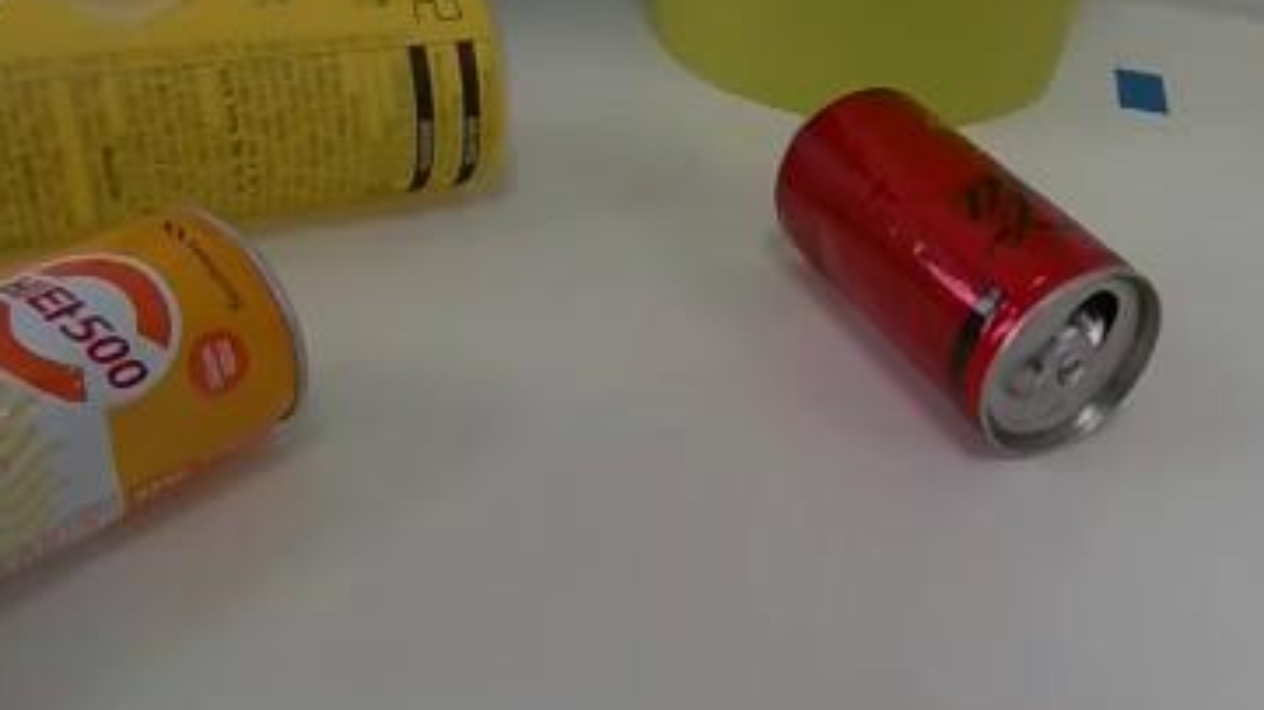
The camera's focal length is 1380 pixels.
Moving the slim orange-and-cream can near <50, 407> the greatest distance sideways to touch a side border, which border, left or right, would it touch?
right
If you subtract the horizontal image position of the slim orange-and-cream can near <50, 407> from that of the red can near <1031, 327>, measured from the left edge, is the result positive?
yes
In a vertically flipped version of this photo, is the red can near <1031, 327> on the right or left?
right
